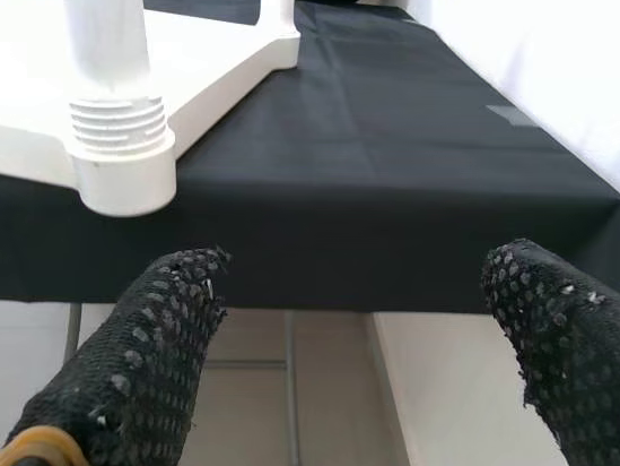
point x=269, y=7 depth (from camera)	527 millimeters.
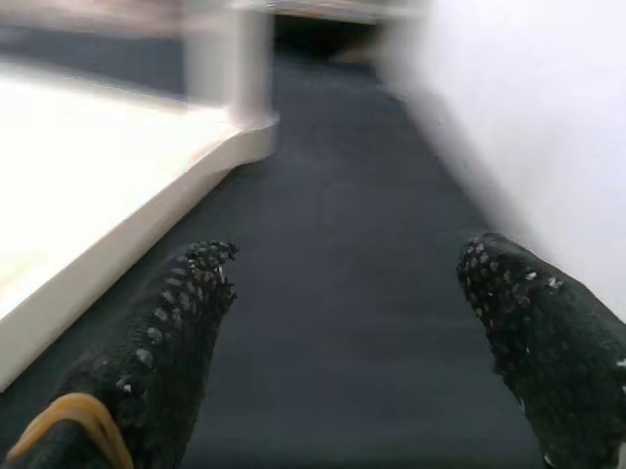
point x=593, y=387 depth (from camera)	61 millimeters.
